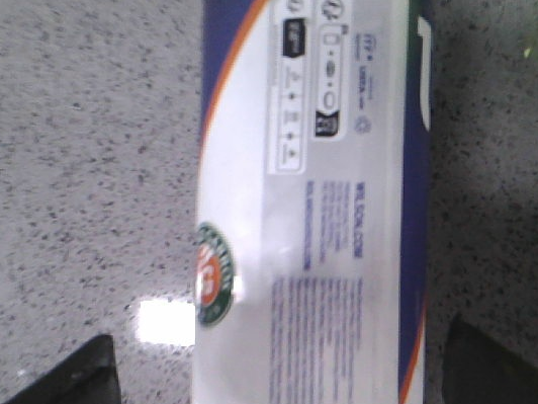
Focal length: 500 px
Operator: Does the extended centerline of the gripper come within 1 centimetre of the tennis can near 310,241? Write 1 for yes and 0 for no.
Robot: 0
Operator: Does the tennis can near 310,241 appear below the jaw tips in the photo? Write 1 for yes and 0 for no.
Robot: 0
